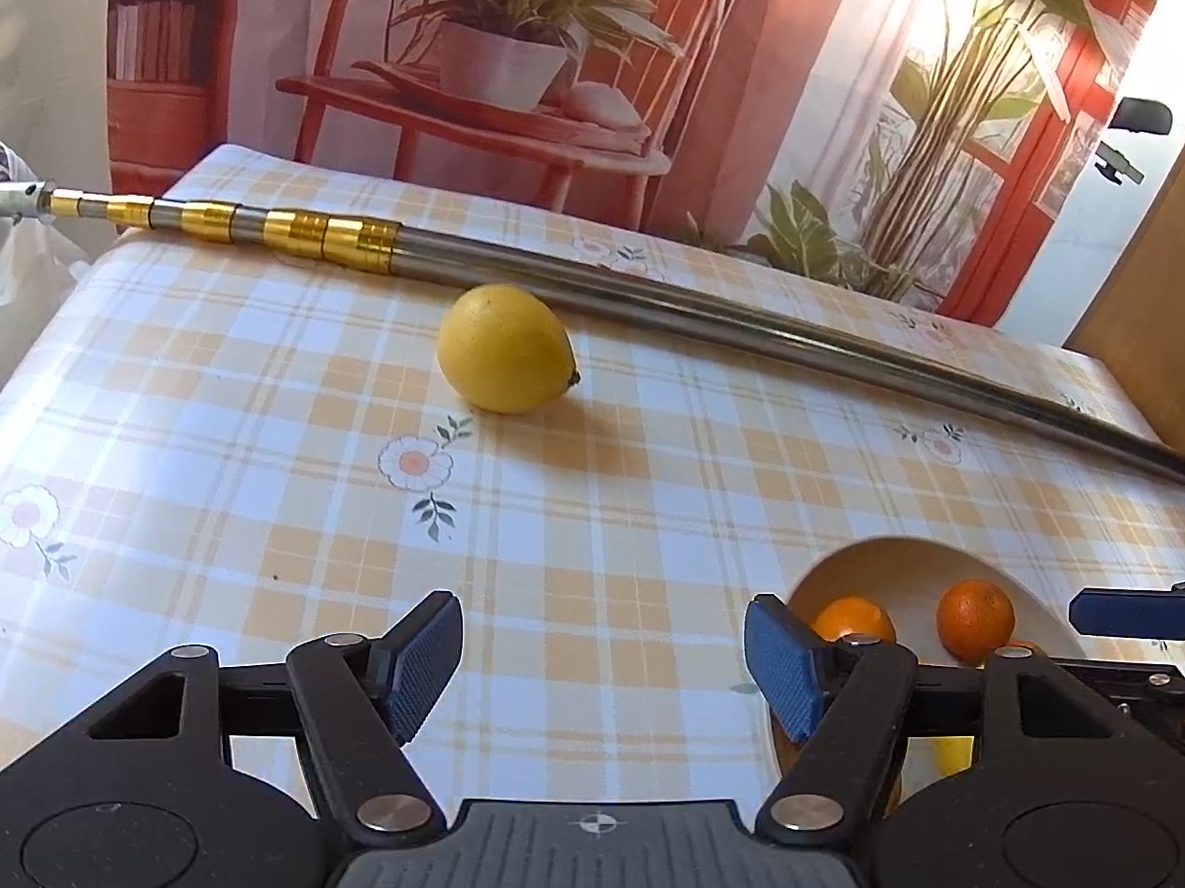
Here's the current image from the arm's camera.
distance camera to the loose yellow lemon ... 29.4 cm
nearest pick (the telescopic metal pole, the cream plate) ... The cream plate
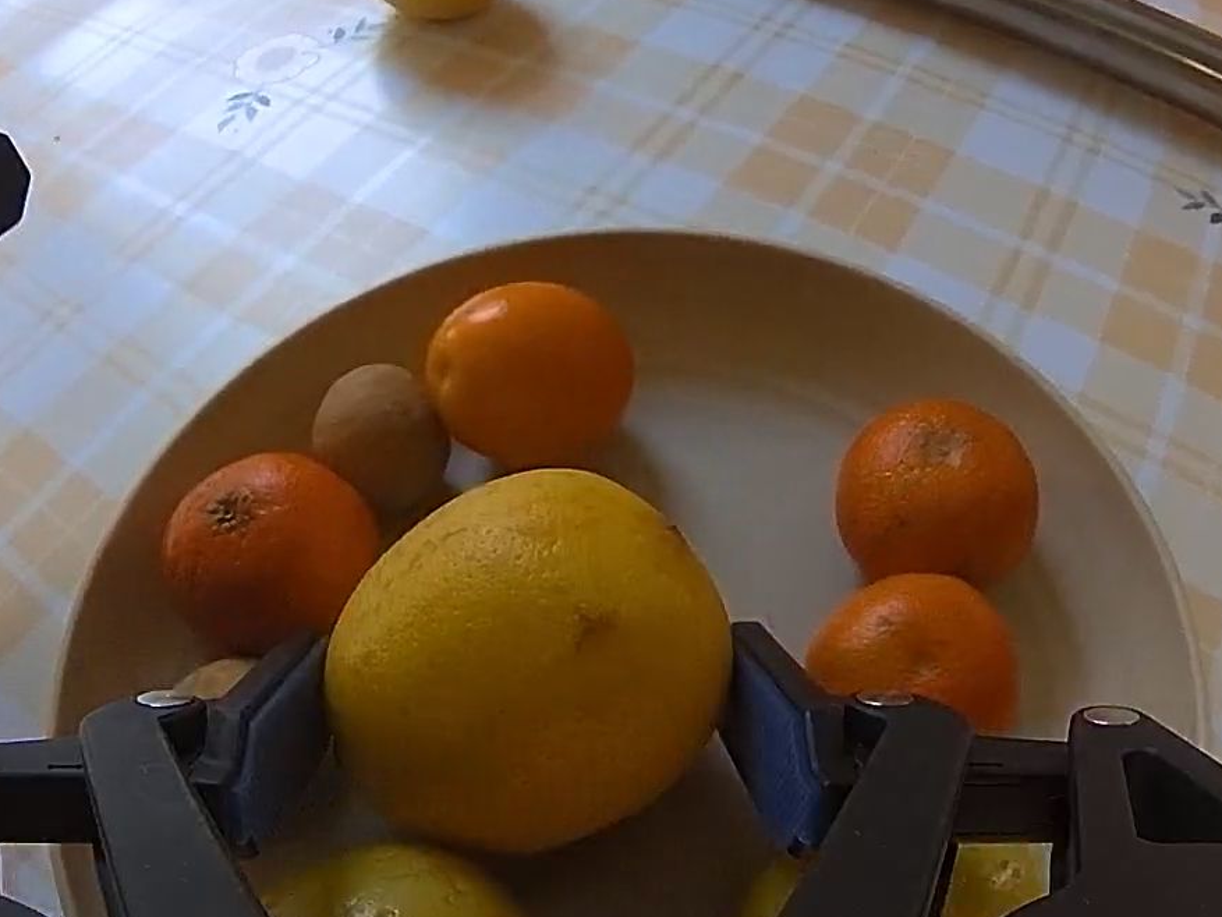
distance camera to the brown kiwi ... 19.8 cm
nearest pick (the large yellow grapefruit, the shallow cream bowl) ... The large yellow grapefruit
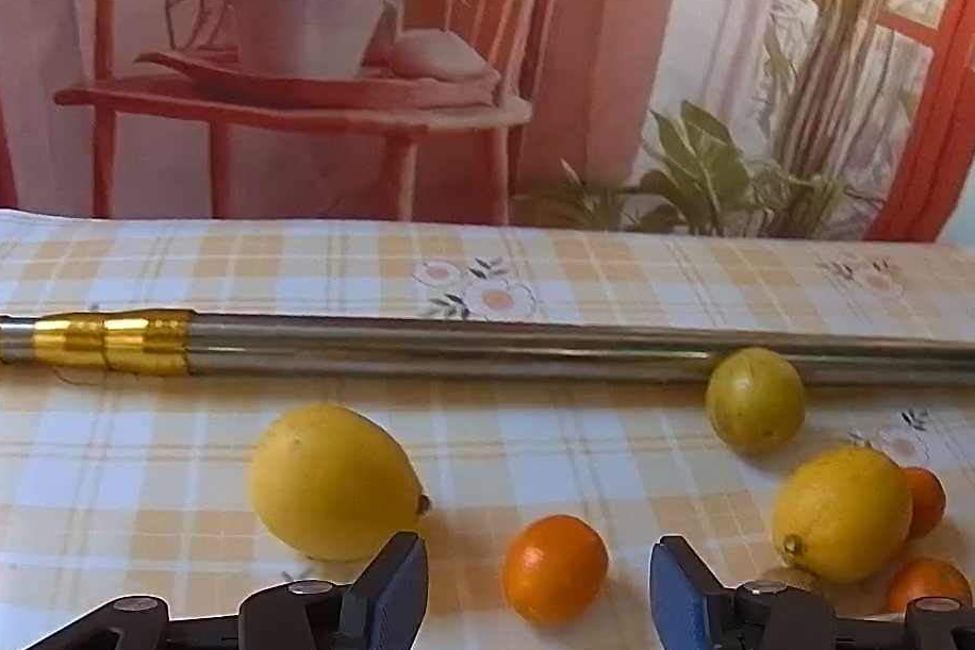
distance camera to the small orange ... 26.9 cm
nearest pick (the pole, the bench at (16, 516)) ... The bench
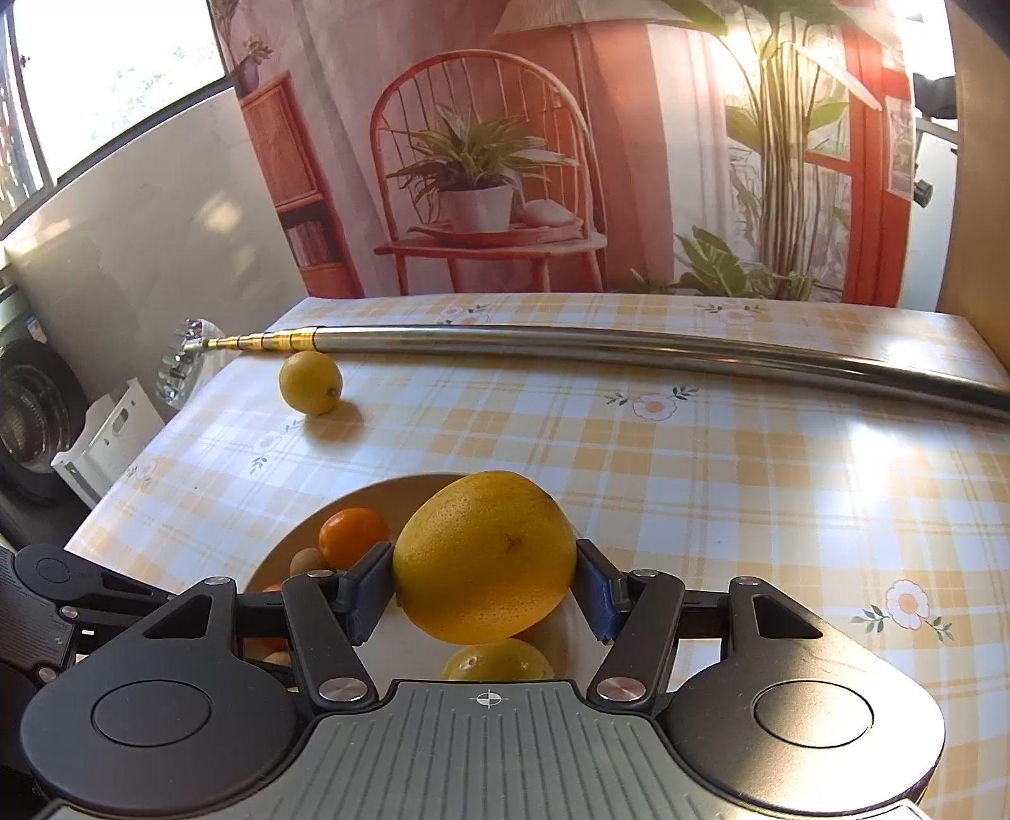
distance camera to the polished metal pole ... 34.5 cm
